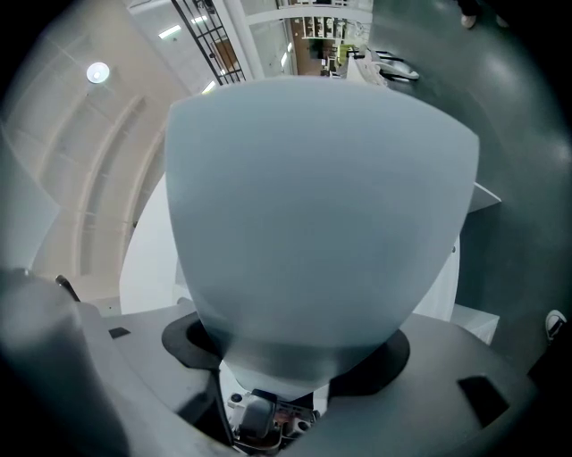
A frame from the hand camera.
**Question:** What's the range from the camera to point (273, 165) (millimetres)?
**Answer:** 36 millimetres.

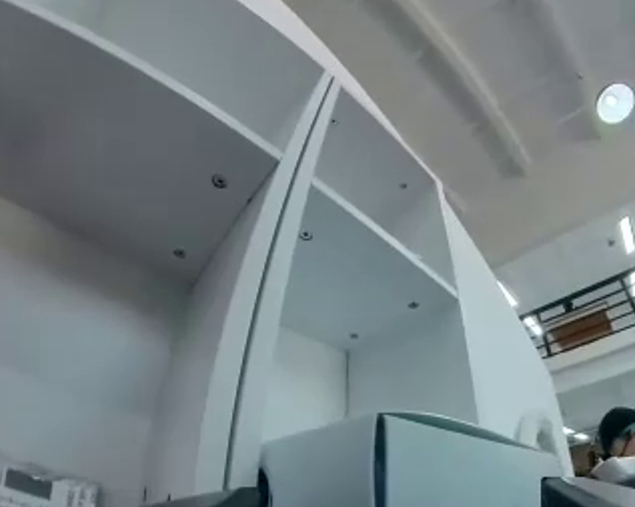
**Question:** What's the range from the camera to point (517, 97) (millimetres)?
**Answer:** 3589 millimetres.

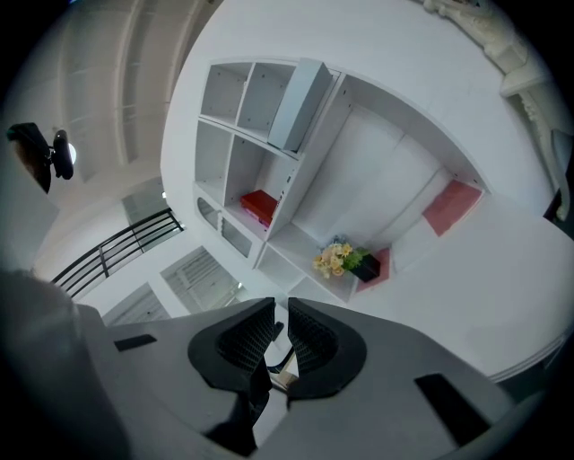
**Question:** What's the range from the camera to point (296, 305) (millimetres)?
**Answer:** 88 millimetres.

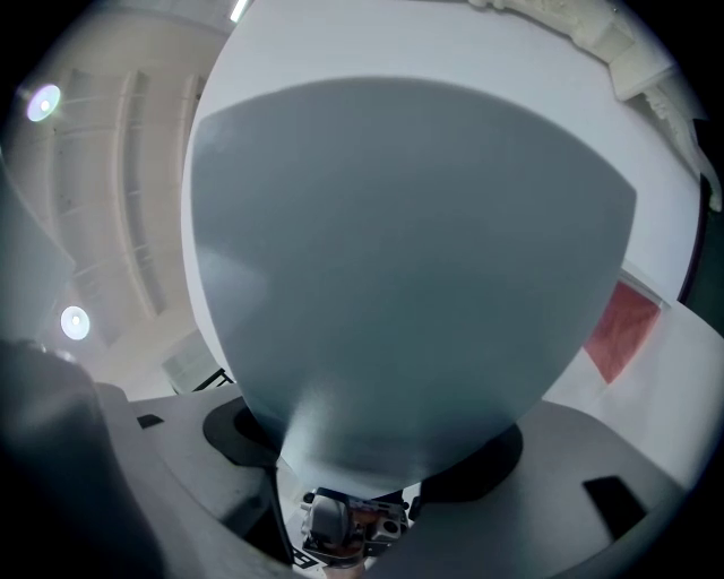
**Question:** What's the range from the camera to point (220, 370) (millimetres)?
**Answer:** 2266 millimetres.

